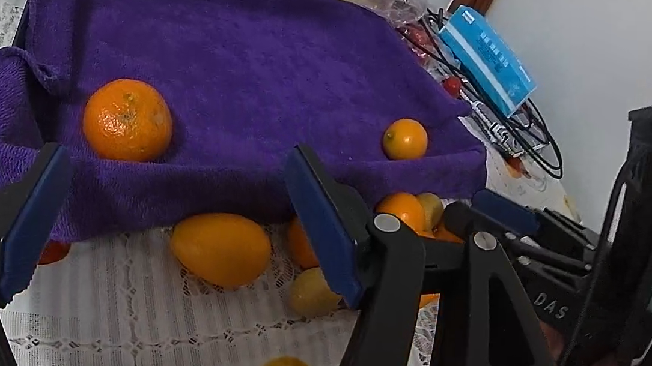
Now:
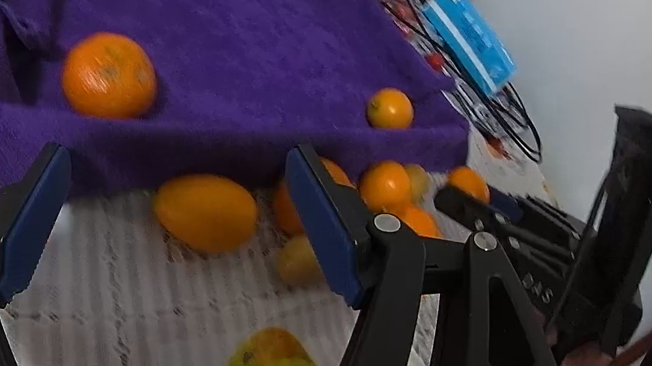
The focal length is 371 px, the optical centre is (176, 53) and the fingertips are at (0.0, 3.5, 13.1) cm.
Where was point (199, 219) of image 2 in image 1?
[213, 254]
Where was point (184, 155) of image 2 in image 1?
[200, 195]
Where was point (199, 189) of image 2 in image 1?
[214, 226]
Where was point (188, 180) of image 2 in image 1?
[203, 218]
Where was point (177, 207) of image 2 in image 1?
[192, 243]
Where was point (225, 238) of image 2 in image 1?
[239, 272]
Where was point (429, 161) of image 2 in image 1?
[445, 188]
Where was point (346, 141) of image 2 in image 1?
[362, 173]
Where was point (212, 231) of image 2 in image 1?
[226, 265]
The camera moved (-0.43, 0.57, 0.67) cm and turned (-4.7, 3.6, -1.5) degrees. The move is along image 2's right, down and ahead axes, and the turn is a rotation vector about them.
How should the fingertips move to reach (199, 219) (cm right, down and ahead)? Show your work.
In image 1: (213, 254)
Lens distortion: too large to triangulate
Depth by eye ≈ 13.0 cm
Right of the camera ≈ 0.8 cm
Down from the camera ≈ 6.3 cm
Offset = (right, down, depth) − fingertips = (0.8, 6.3, 13.0) − (0.0, 3.5, 13.1) = (0.8, 2.8, -0.1) cm
Between the fingers? no
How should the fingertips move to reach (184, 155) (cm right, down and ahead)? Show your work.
In image 1: (200, 195)
Lens distortion: too large to triangulate
Depth by eye ≈ 14.4 cm
Right of the camera = (x − centre x) × depth / focal length = (184 − 176) × 14.4 / 371 = 0.3 cm
Down from the camera = (y − centre y) × depth / focal length = (155 − 53) × 14.4 / 371 = 4.0 cm
Offset = (right, down, depth) − fingertips = (0.3, 4.0, 14.4) − (0.0, 3.5, 13.1) = (0.3, 0.5, 1.3) cm
Between the fingers? maybe
